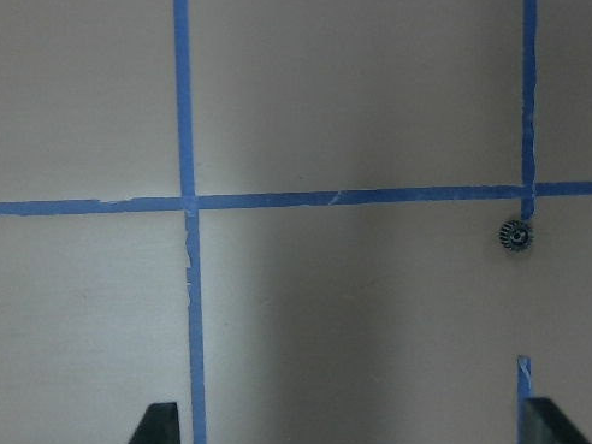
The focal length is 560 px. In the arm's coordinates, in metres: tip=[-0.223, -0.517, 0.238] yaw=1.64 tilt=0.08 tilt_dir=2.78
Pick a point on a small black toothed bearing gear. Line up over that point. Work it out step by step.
Small black toothed bearing gear: at (514, 234)
Spot straight below the gripper: (312, 277)
Gap right in the picture ≈ 0.146 m
Gap up in the picture ≈ 0.029 m
Picture right, in the arm's axes = (cos(yaw), sin(yaw)) = (cos(1.64), sin(1.64)) = (-0.069, 0.998)
Picture up, in the arm's axes = (-sin(yaw), cos(yaw)) = (-0.998, -0.069)
Move = gap right × picture right + gap up × picture up = 0.146 × (-0.069, 0.998) + 0.029 × (-0.998, -0.069) = (-0.039, 0.144) m
Goal = tip + move = (-0.223, -0.517) + (-0.039, 0.144) = (-0.262, -0.373) m
Length of the move = √((-0.039)² + 0.144²) = 0.149 m
Lined up before moving (within 0.02 m)? 0.149 ≥ 0.02, so no
